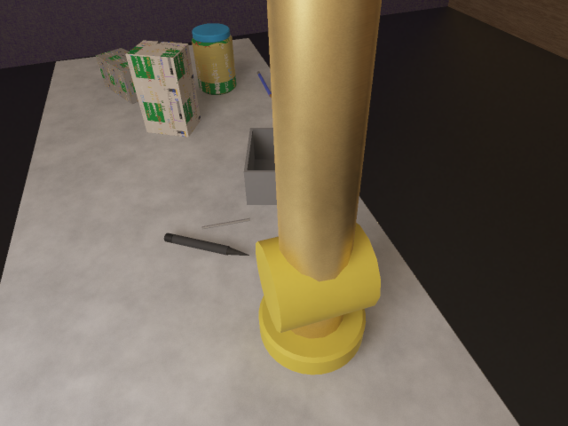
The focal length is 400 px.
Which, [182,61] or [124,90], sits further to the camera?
[124,90]

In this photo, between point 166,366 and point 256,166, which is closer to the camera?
point 166,366

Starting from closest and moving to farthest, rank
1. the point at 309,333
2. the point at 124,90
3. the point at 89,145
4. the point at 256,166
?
the point at 309,333
the point at 256,166
the point at 89,145
the point at 124,90

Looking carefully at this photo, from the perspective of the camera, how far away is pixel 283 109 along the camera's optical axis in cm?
27.9

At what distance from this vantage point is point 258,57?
1.102 meters

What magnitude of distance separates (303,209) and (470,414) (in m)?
0.289

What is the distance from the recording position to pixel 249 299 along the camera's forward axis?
52.2cm

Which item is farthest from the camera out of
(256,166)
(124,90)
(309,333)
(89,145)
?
(124,90)

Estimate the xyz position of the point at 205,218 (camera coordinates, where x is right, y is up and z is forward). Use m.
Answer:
(-0.123, -0.009, 0.634)

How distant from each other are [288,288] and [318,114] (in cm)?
16.9

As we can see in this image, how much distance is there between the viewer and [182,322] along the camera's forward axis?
0.498 meters

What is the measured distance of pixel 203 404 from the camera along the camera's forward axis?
0.425 meters

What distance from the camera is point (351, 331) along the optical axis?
0.447 meters

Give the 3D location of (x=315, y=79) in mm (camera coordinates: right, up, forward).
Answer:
(20, 84, 254)

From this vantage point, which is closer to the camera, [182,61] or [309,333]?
[309,333]

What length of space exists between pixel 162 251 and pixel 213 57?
1.608 feet

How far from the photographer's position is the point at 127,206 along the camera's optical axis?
657 millimetres

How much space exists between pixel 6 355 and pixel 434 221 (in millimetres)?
1751

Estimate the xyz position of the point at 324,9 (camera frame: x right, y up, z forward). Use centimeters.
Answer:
(2.3, 11.5, 22.8)

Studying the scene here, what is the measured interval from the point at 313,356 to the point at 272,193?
285mm

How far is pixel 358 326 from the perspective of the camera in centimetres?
45.2

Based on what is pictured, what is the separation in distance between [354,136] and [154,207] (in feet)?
1.480

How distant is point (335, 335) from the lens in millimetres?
444
